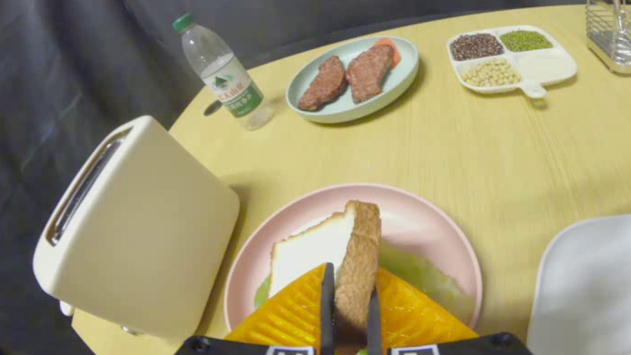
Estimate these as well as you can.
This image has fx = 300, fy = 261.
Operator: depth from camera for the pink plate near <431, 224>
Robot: 0.225 meters from the camera.
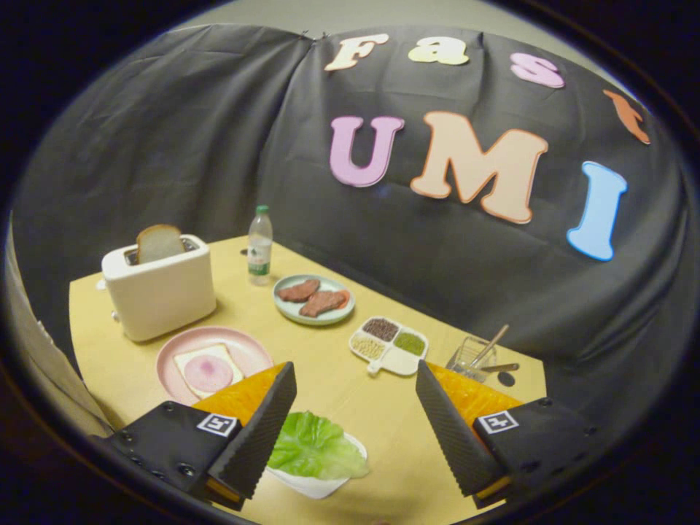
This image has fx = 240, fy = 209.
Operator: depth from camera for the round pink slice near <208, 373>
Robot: 0.308 meters from the camera.
